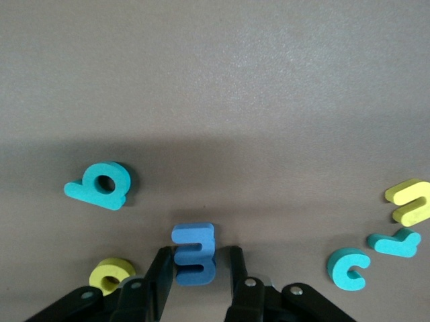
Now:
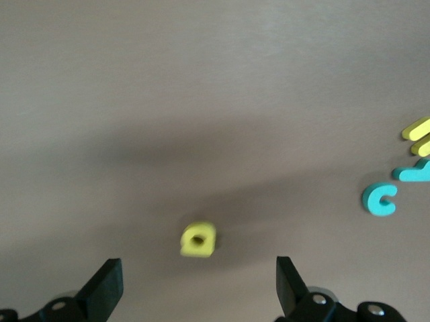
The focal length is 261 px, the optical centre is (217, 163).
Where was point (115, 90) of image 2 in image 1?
[38, 68]
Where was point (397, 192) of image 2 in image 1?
[370, 265]
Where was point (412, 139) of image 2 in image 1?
[395, 202]
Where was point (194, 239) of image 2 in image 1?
[107, 278]
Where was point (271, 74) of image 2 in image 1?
[239, 90]
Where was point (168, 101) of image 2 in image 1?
[105, 96]
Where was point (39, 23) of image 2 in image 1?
out of view
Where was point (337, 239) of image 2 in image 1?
hidden
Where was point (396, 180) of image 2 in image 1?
[371, 249]
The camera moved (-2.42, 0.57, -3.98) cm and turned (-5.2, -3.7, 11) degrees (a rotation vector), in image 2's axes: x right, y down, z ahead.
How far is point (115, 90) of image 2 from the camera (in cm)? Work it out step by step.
Same point in image 1: (38, 68)
Lens distortion: small
Corrected for the turn = (38, 68) rotated by (5.2, 3.7, -11) degrees = (40, 80)
Shift in x = 40 - 115 = -75 px
Pixels from centre = 40 - 217 = -177 px
Depth = (focal length × move right - pixels from centre × move ahead) / shift = (261 × (-2.42) - (-177) × (-3.98)) / (-75) = (-631.62 - 704.46) / (-75) = -1336.08 / (-75) = 17.8 cm
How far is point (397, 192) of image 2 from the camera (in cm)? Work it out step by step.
Same point in image 1: (370, 265)
Lens distortion: small
Corrected for the turn = (370, 265) rotated by (5.2, 3.7, -11) degrees = (404, 210)
Shift in y = 210 - 192 = 18 px
Pixels from centre = 210 - 163 = 47 px
Depth = (focal length × move down - pixels from centre × move ahead) / shift = (261 × 0.57 - 47 × (-3.98)) / 18 = (148.77 - (-187.06)) / 18 = 335.83 / 18 = 18.7 cm
